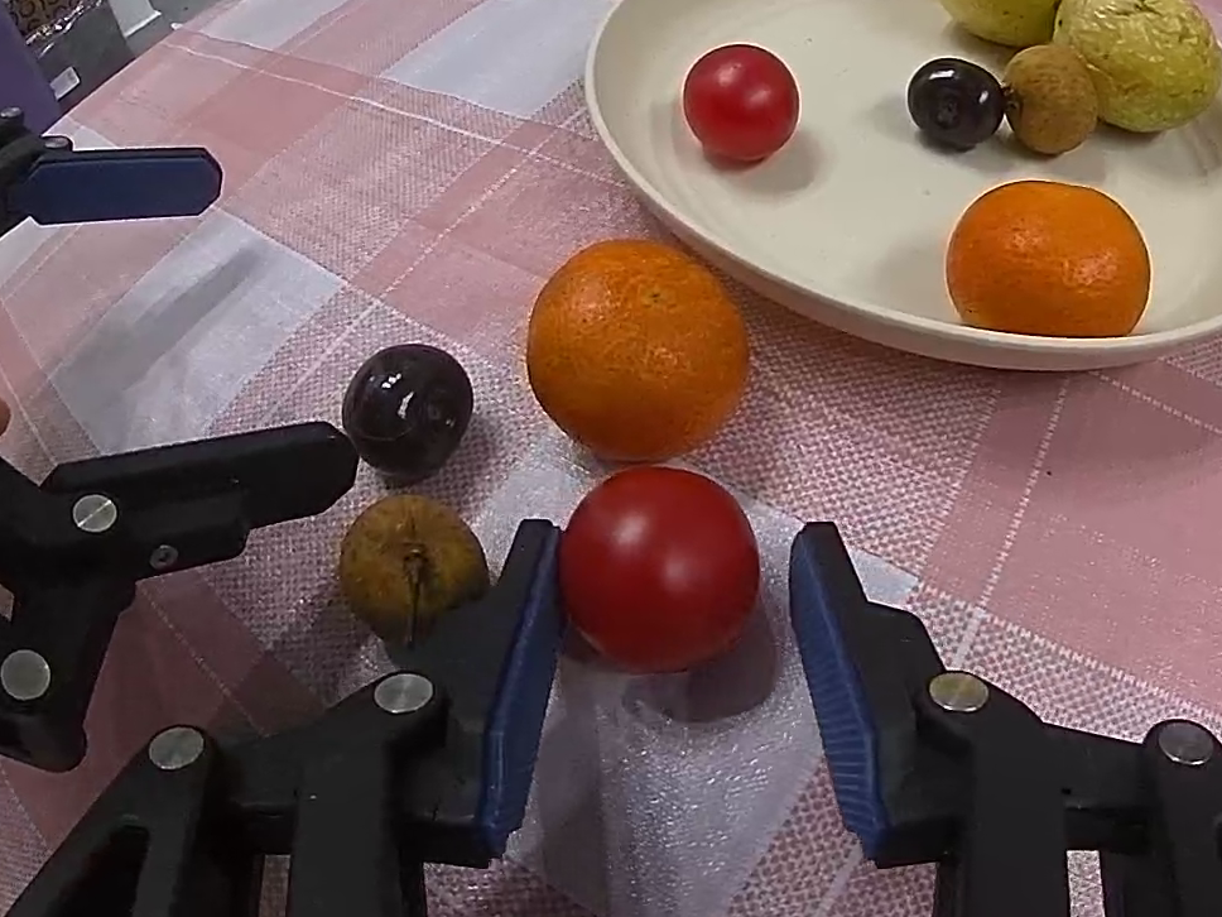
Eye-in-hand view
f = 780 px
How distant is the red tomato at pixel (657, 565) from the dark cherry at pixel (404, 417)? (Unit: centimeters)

It comes to 5.8 cm.

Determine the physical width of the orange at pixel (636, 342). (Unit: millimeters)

Looks like 39 mm.

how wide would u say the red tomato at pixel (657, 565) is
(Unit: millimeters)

Somewhere near 30 mm.

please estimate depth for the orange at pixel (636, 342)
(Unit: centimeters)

Depth: 12.5 cm.

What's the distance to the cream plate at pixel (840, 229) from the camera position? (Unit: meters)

Close to 0.176 m.

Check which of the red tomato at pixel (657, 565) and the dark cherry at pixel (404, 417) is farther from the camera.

The dark cherry.

